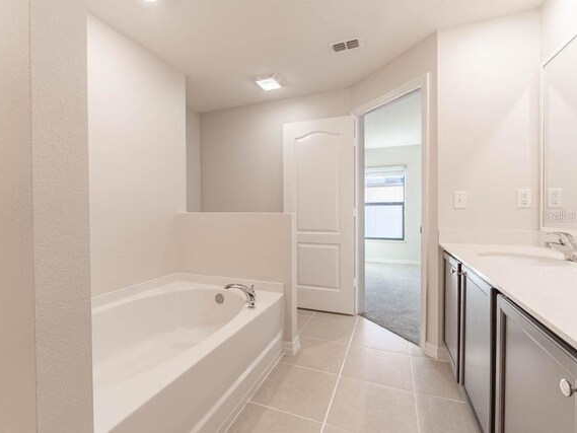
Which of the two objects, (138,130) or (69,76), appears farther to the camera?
(138,130)

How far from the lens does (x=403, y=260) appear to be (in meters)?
5.86

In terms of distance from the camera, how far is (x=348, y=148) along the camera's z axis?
286 centimetres

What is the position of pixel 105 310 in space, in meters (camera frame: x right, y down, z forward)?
(-1.20, 0.62, 1.77)

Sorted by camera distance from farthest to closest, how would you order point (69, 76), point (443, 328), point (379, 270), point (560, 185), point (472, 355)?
point (379, 270) > point (443, 328) > point (560, 185) > point (472, 355) > point (69, 76)

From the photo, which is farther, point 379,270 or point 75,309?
point 379,270

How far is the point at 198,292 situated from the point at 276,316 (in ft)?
2.30

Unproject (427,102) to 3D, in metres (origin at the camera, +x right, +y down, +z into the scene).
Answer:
(1.03, -0.84, 2.08)

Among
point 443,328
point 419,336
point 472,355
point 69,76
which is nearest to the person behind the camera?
point 69,76

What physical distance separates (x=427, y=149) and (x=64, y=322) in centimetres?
227

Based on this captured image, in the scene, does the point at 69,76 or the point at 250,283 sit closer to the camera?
the point at 69,76

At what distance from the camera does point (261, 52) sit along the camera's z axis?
2.28 m

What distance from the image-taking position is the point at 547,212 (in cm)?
179

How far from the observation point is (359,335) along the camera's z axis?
245cm

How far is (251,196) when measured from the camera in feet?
11.3

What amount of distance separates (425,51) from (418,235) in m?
4.20

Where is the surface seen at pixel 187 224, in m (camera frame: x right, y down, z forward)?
(-0.92, 0.07, 2.46)

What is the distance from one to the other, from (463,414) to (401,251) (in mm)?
4608

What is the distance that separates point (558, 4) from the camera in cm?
165

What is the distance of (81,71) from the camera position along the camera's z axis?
66 centimetres

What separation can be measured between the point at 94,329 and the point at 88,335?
4.24 ft

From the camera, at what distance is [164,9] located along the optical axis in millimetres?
1767

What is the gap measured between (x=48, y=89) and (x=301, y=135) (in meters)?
2.61
